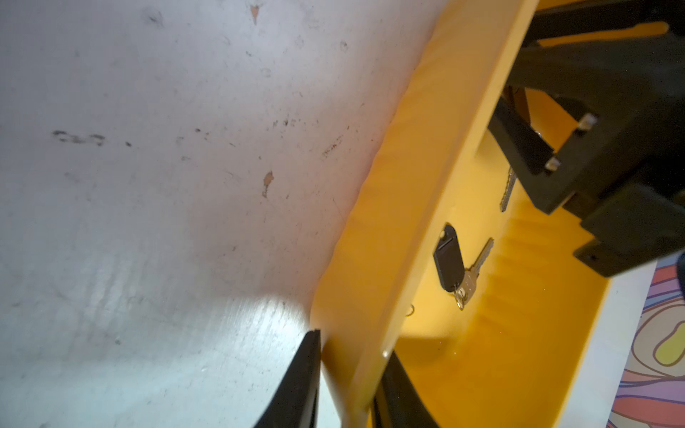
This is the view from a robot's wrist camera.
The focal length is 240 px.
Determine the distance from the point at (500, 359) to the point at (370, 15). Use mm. I'd say 223 millimetres.
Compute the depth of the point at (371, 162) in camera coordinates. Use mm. The camera is 128 millimetres from the point at (371, 162).
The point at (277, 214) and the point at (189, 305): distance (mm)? Around 49 millimetres, point to point.
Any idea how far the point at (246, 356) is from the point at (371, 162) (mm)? Best guess: 108 millimetres.
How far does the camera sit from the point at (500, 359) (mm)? About 174 millimetres from the camera.
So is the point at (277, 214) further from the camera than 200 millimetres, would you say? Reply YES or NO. NO.
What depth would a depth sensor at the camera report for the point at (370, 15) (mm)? It's roughly 114 millimetres from the lens.
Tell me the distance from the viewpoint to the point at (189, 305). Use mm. 98 millimetres or so.
